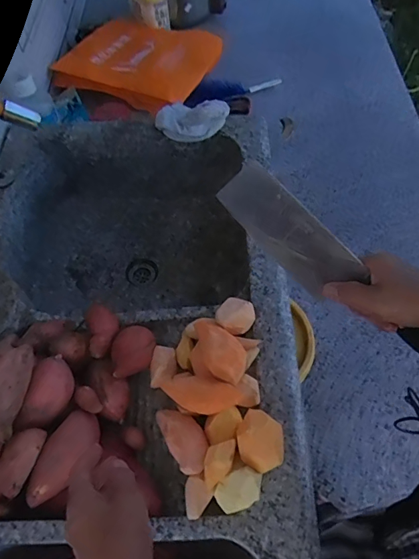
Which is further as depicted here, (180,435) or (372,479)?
(372,479)

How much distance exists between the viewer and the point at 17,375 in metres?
0.537

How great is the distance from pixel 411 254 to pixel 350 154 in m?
0.514

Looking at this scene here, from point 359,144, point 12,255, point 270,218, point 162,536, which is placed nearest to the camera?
point 270,218

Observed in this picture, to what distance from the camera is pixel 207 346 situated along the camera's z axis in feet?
1.888

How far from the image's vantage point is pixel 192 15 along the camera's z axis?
1350 millimetres

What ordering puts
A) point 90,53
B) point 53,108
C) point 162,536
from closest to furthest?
point 162,536
point 53,108
point 90,53

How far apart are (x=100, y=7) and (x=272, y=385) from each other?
1541 mm

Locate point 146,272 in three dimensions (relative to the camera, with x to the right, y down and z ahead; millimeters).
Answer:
(-139, -16, 956)

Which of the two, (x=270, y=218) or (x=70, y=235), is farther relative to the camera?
(x=70, y=235)

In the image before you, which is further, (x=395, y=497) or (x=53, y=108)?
(x=395, y=497)

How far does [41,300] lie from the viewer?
910mm

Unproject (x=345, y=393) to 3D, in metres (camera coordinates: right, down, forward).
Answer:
(0.425, 0.356, 1.346)

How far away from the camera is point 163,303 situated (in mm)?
896

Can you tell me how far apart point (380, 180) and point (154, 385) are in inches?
58.64

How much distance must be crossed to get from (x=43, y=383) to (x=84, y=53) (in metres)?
0.951

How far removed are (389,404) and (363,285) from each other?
40.91 inches

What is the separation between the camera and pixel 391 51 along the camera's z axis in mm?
2442

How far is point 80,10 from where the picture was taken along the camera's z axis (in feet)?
4.700

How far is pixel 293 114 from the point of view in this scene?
1862 mm

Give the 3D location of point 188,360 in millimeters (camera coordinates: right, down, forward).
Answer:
(-31, 118, 631)

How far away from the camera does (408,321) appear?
403 millimetres

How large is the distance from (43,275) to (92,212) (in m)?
0.191
